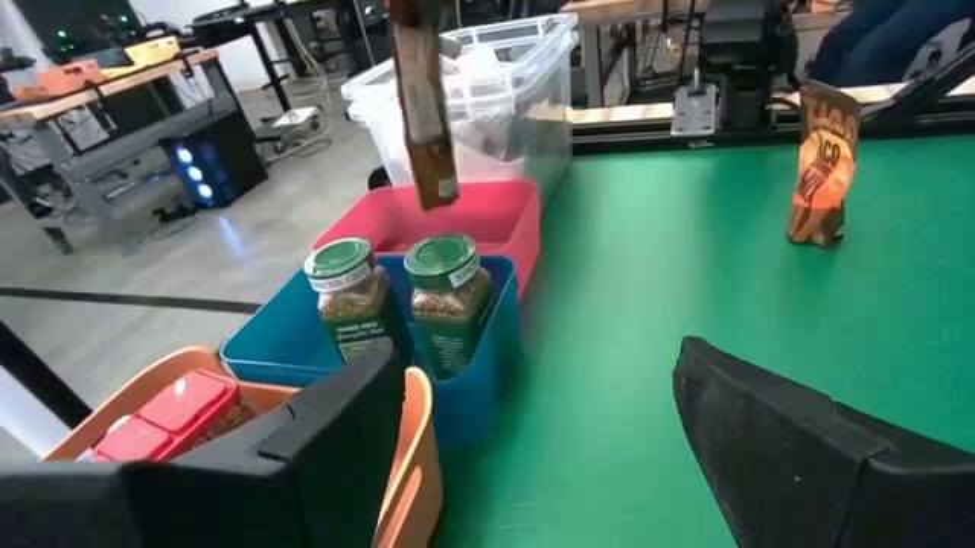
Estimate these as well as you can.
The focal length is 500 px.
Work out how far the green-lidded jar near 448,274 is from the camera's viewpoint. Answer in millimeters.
289 mm from the camera.
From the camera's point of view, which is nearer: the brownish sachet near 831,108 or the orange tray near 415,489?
Should be the orange tray.
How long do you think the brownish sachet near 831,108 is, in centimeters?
About 12.1 cm.
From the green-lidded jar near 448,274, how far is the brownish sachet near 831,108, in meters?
Just about 0.314 m.
